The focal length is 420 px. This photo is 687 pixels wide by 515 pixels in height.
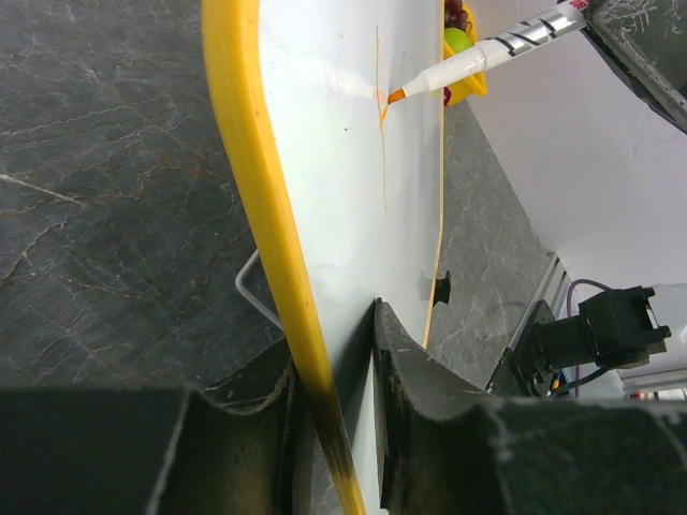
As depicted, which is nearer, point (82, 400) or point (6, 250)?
point (82, 400)

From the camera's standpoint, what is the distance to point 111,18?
27.4 centimetres

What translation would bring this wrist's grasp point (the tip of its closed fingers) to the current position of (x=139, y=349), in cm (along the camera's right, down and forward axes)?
(-10.6, 2.7, 6.5)

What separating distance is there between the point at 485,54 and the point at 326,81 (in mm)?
80

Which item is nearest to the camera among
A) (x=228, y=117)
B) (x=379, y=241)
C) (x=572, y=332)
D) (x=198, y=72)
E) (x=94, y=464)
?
(x=94, y=464)

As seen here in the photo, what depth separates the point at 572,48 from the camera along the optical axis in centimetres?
67.4

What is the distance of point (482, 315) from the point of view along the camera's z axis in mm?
502

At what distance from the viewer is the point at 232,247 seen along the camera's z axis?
0.914ft

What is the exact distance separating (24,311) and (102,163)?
0.303ft

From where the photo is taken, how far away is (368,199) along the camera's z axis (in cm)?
13.4

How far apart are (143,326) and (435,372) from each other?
0.180m

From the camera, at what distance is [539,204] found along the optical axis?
30.74 inches

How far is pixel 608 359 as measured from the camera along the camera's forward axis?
0.497 metres

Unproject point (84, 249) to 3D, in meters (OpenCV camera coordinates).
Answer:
(-0.136, -0.005, 0.213)

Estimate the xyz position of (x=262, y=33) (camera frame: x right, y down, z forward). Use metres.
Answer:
(-0.014, -0.035, 0.065)

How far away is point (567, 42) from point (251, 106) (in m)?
0.787

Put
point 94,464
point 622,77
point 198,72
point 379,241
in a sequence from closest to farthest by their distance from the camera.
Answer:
1. point 94,464
2. point 379,241
3. point 622,77
4. point 198,72

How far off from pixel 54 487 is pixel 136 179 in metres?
0.249

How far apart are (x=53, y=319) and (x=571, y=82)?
0.777m

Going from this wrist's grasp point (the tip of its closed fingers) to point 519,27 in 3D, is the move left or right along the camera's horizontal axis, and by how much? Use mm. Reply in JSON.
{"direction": "right", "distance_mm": 61}

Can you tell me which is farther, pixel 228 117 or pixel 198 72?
pixel 198 72

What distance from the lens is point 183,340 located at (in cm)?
23.3

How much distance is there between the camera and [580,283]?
2.616 feet

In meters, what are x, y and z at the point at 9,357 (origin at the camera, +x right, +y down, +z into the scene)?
(-0.144, 0.042, 0.176)

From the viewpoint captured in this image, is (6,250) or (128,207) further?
(128,207)

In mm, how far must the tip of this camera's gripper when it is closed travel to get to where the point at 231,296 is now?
136

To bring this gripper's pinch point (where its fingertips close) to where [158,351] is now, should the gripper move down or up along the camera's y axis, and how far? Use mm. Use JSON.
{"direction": "down", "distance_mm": 30}
